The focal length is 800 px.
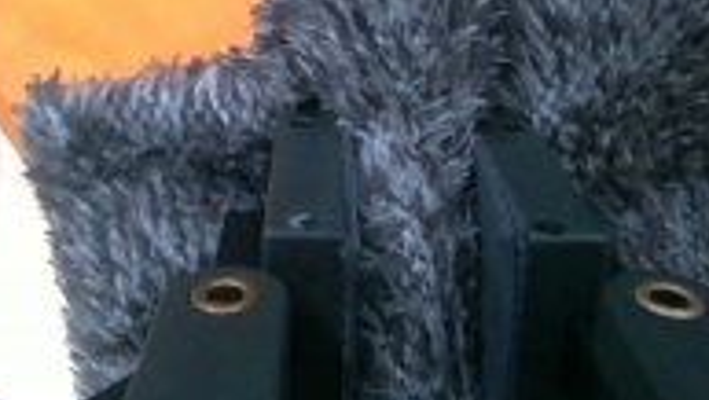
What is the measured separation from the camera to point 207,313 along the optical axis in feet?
0.22

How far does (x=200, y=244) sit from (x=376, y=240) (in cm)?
2.1

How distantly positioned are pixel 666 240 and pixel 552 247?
0.119 ft

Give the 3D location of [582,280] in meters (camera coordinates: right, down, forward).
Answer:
(0.021, 0.007, 0.075)

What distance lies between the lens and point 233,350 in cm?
6.3

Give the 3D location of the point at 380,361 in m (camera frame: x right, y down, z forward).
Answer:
(0.003, 0.017, 0.086)

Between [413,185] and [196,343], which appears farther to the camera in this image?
[413,185]

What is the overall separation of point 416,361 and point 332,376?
0.043 ft

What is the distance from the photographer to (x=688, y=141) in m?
0.10

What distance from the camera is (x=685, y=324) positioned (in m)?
0.07

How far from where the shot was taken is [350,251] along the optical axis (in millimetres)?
76

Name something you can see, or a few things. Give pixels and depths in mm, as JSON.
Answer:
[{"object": "grey fuzz", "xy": [641, 1], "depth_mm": 90}]

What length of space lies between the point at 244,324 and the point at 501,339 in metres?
0.03

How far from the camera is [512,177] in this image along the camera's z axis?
0.08 meters

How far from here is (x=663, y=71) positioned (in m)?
0.09

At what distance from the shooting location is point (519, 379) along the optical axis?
0.08 m

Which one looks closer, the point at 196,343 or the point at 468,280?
the point at 196,343
